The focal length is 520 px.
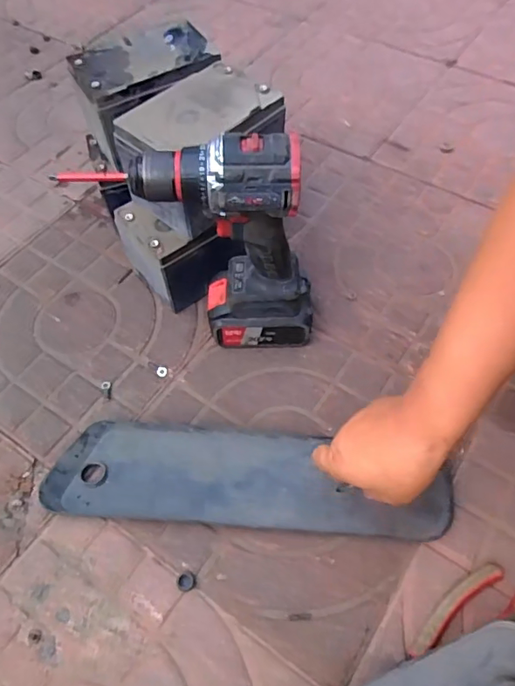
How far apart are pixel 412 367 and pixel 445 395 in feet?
0.78

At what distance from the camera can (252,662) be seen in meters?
0.42

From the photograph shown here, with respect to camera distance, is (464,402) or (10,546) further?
(10,546)

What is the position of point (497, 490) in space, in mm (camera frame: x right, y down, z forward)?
(231, 142, 498)

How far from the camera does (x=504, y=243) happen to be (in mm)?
297

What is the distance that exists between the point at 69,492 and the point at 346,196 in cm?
51.4

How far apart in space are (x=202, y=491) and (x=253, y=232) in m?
0.25

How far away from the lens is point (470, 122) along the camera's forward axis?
816 millimetres

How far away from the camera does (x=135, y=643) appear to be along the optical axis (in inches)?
17.03

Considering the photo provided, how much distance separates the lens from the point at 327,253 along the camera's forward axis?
2.179 feet

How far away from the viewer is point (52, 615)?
0.45 metres

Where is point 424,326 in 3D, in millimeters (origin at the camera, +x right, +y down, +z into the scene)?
(194, -19, 603)

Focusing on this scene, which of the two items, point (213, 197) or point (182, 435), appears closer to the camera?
point (213, 197)

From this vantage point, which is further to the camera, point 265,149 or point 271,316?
point 271,316

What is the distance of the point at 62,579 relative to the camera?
1.522 ft

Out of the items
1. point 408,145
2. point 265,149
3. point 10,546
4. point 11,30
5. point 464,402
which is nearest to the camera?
point 464,402

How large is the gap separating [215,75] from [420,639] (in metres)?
0.57

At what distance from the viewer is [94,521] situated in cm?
48.9

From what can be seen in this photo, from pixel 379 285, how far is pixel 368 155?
253 millimetres

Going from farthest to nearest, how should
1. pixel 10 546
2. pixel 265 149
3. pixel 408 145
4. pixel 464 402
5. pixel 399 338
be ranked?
pixel 408 145, pixel 399 338, pixel 10 546, pixel 265 149, pixel 464 402

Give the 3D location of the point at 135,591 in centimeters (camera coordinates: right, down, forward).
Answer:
(-10.9, 22.2, 45.5)

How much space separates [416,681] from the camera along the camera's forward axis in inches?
14.98

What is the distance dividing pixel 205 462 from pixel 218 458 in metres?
0.01
